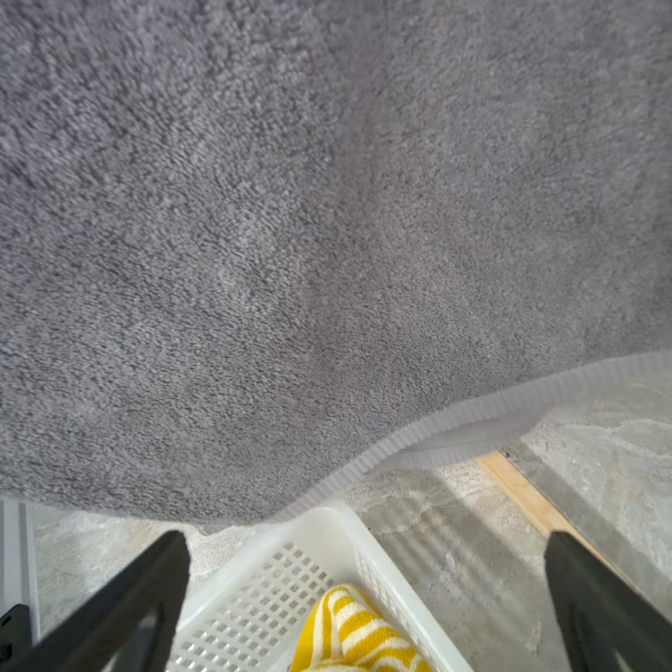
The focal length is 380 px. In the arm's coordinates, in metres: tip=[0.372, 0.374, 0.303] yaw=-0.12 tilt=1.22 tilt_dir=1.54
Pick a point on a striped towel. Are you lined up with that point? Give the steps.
Striped towel: pixel (348, 640)
Spot straight below the gripper: (448, 643)
Error right in the image ≈ -0.073 m
Error up in the image ≈ 0.007 m
Image right, in the arm's axes = (cos(yaw), sin(yaw)) = (cos(-0.12), sin(-0.12)) = (0.993, -0.120)
Image up, in the arm's axes = (-sin(yaw), cos(yaw)) = (0.120, 0.993)
Move = error right × image right + error up × image up = -0.073 × (0.993, -0.120) + 0.007 × (0.120, 0.993) = (-0.072, 0.016) m
Goal = tip + move = (0.372, 0.374) + (-0.072, 0.016) = (0.300, 0.390) m
Length of the move = √((-0.072)² + 0.016²) = 0.074 m
Lined up (within 0.02 m)? 0.074 ≥ 0.02, so no
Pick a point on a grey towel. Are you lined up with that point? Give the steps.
Grey towel: pixel (251, 241)
Spot straight below the gripper: (448, 643)
Error right in the image ≈ -0.026 m
Error up in the image ≈ 0.069 m
Image right, in the arm's axes = (cos(yaw), sin(yaw)) = (cos(-0.12), sin(-0.12)) = (0.993, -0.120)
Image up, in the arm's axes = (-sin(yaw), cos(yaw)) = (0.120, 0.993)
Move = error right × image right + error up × image up = -0.026 × (0.993, -0.120) + 0.069 × (0.120, 0.993) = (-0.018, 0.072) m
Goal = tip + move = (0.372, 0.374) + (-0.018, 0.072) = (0.354, 0.446) m
Length of the move = √((-0.018)² + 0.072²) = 0.074 m
Lined up (within 0.02 m)? 0.074 ≥ 0.02, so no
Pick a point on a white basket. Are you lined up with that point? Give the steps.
White basket: pixel (247, 610)
Spot straight below the gripper: (448, 643)
Error right in the image ≈ -0.154 m
Error up in the image ≈ 0.026 m
Image right, in the arm's axes = (cos(yaw), sin(yaw)) = (cos(-0.12), sin(-0.12)) = (0.993, -0.120)
Image up, in the arm's axes = (-sin(yaw), cos(yaw)) = (0.120, 0.993)
Move = error right × image right + error up × image up = -0.154 × (0.993, -0.120) + 0.026 × (0.120, 0.993) = (-0.150, 0.044) m
Goal = tip + move = (0.372, 0.374) + (-0.150, 0.044) = (0.222, 0.418) m
Length of the move = √((-0.150)² + 0.044²) = 0.156 m
Lined up (within 0.02 m)? 0.156 ≥ 0.02, so no
